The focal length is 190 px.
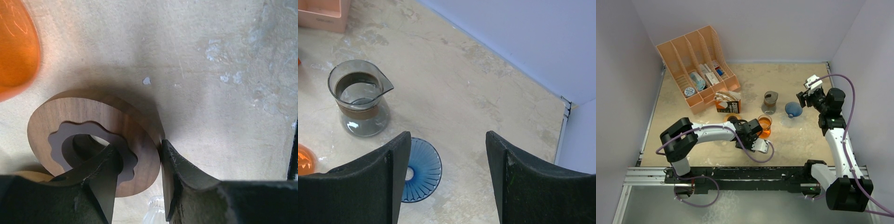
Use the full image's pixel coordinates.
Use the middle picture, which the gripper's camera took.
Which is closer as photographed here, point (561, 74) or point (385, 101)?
point (385, 101)

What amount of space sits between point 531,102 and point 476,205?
0.32 meters

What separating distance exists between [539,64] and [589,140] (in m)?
0.25

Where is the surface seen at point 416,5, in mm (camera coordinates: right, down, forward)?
(-88, -304, 536)

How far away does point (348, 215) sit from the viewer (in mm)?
63

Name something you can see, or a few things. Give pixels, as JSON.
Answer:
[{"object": "glass carafe", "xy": [362, 96]}]

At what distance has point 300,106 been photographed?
1.120ft

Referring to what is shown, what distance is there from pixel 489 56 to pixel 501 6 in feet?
0.42

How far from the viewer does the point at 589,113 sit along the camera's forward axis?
52.1 cm

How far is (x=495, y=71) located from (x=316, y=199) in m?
0.52

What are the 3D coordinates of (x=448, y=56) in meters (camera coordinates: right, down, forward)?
(0.003, -0.145, 0.494)

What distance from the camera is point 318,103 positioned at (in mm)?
353

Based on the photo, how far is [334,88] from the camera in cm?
26.0

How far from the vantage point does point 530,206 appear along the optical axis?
68 millimetres

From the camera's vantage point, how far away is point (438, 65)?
0.47m

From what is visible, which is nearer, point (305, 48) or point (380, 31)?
point (305, 48)

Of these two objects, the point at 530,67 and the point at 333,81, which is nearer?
the point at 333,81

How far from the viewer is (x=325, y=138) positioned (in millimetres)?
333
